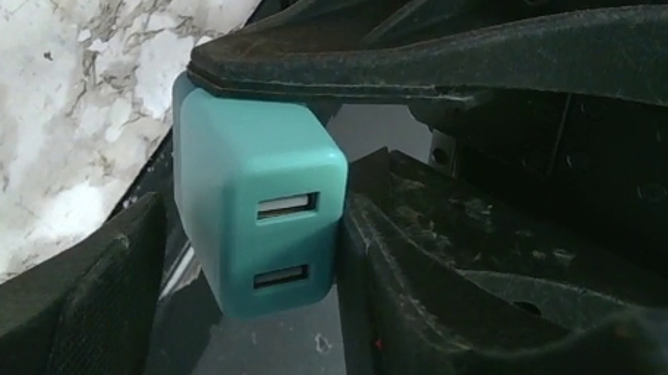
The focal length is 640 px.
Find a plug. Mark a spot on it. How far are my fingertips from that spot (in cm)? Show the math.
Where the fingertips would meet: at (248, 205), depth ~ 14.9 cm
Plug: at (261, 192), depth ~ 11.8 cm
Forward = object depth - fingertip depth = 11.8 - 14.9 = -3.1 cm
Right of the fingertips ~ 0.4 cm
Down from the fingertips ~ -0.6 cm
Distance = sqrt(forward**2 + right**2 + down**2) = sqrt((-3.1)**2 + 0.4**2 + (-0.6)**2) = 3.2 cm
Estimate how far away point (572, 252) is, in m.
0.156
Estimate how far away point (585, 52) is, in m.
0.124
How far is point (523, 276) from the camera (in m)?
0.148
